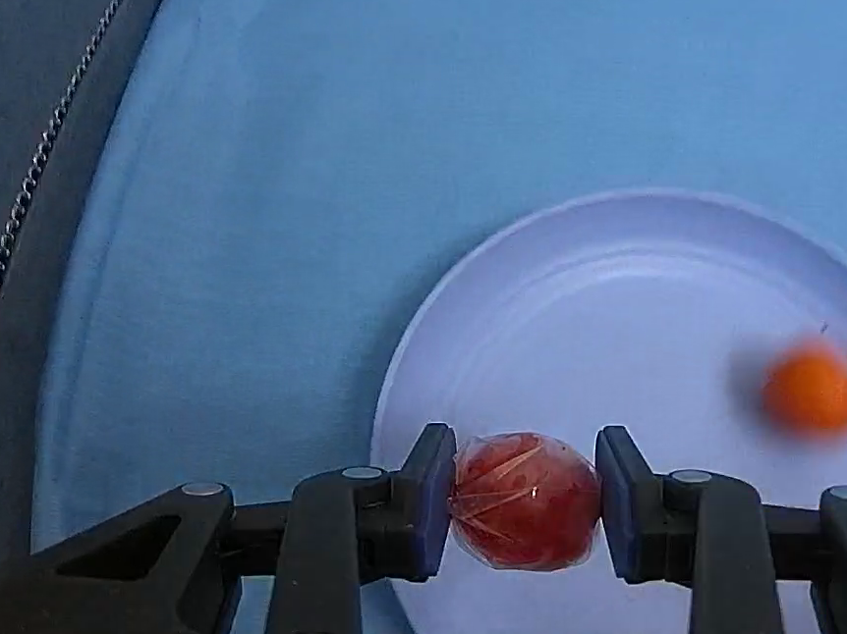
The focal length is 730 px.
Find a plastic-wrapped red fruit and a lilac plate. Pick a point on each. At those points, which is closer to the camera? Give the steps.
Plastic-wrapped red fruit: pixel (527, 498), depth ≈ 13.2 cm
Lilac plate: pixel (647, 311), depth ≈ 26.4 cm
Depths: 13.2 < 26.4
Answer: plastic-wrapped red fruit
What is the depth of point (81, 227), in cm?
24.1
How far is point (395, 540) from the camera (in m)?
0.097
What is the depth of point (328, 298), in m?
0.262
